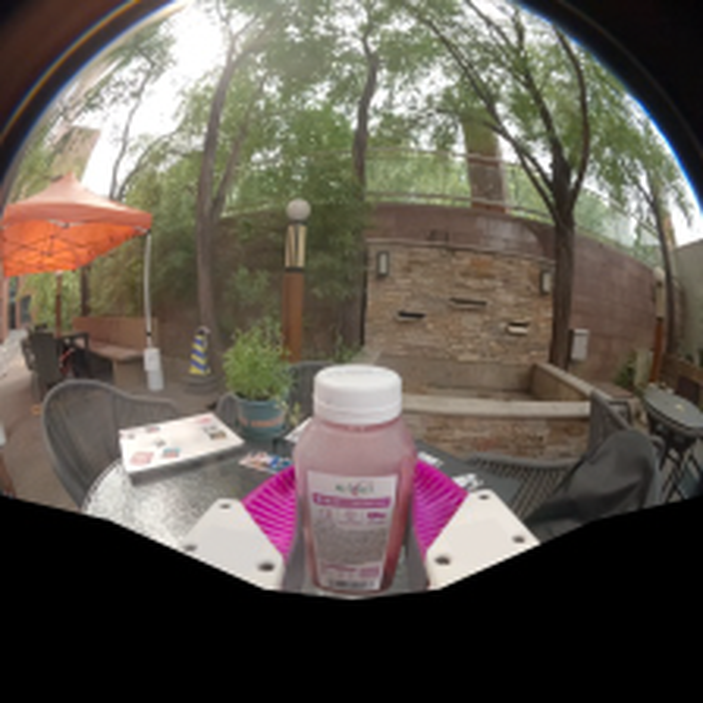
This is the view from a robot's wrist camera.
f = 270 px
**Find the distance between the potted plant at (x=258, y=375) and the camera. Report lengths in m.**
around 0.65 m

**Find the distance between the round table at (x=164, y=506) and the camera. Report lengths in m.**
around 0.35 m

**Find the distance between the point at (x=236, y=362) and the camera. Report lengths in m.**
around 0.65 m

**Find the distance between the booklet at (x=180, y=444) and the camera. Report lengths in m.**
around 0.54 m

